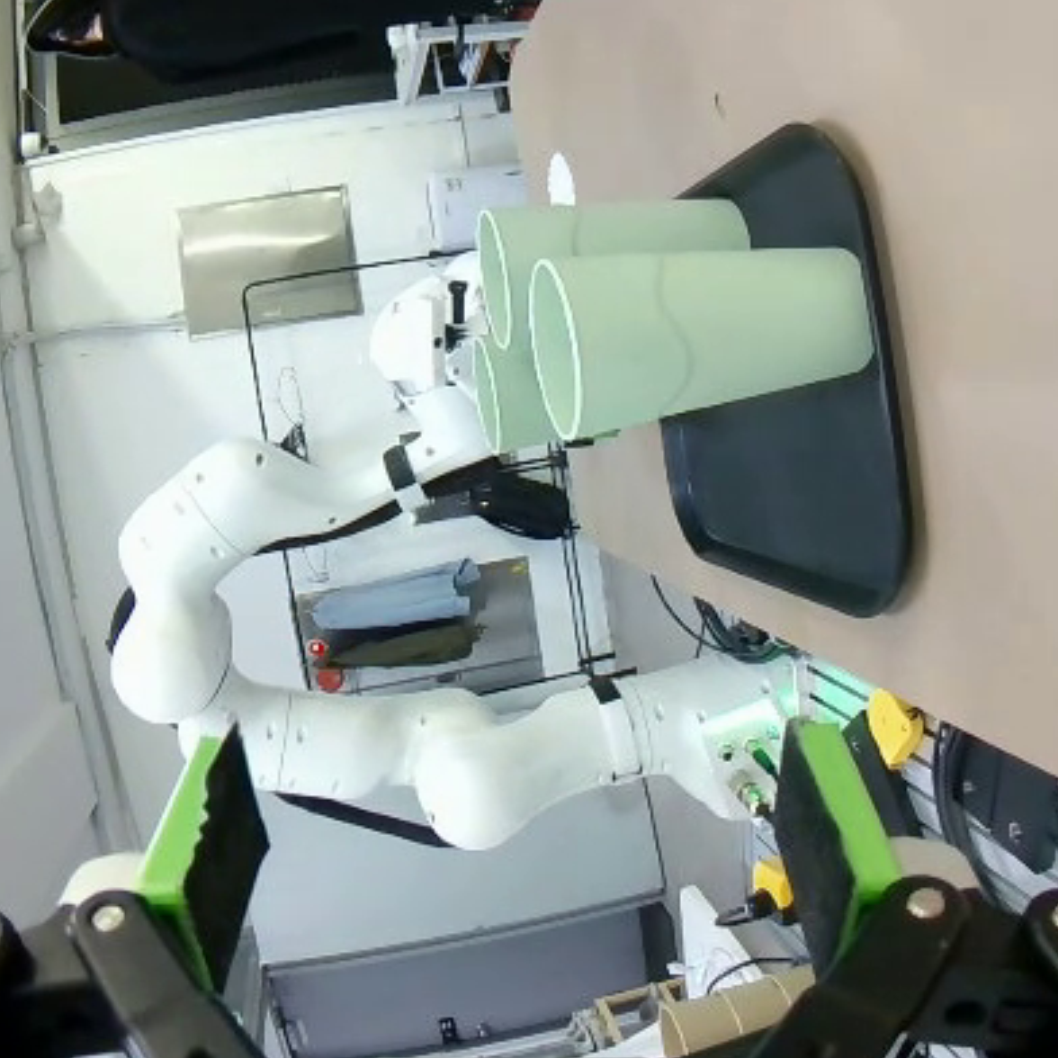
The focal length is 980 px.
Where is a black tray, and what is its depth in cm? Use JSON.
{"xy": [789, 479], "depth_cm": 58.3}
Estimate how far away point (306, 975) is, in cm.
456.2
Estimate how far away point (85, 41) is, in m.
2.285
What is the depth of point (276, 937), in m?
4.420
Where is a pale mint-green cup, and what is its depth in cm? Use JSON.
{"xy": [643, 336], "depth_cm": 42.1}
